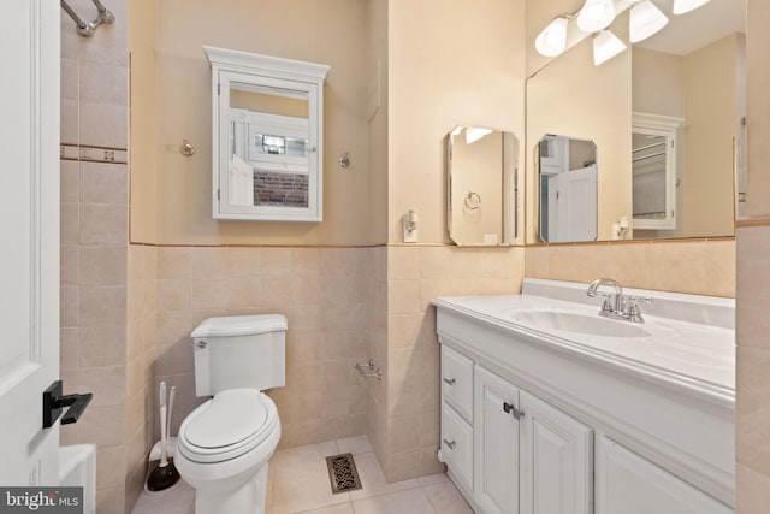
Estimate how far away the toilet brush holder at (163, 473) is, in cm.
156.5
